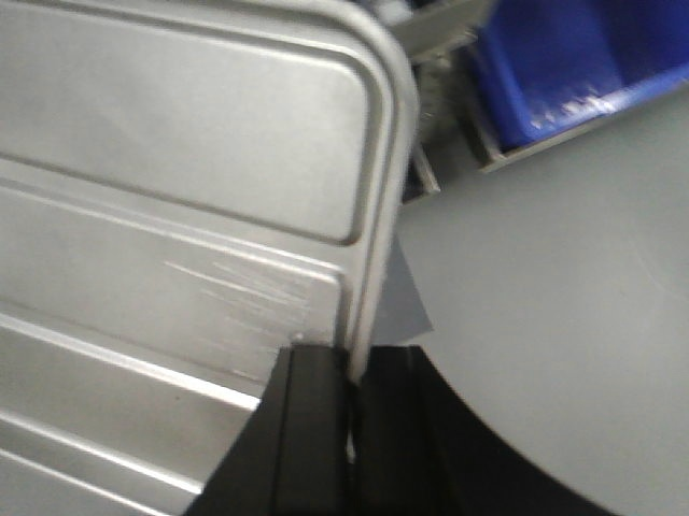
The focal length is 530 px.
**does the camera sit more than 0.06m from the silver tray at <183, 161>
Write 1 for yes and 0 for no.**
1

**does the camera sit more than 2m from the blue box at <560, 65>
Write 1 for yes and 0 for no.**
0

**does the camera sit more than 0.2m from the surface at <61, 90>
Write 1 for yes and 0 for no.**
0

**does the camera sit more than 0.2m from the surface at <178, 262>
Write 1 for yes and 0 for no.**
0

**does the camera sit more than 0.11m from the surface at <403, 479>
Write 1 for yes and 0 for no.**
0

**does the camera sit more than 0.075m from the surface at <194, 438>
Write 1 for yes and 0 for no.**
1

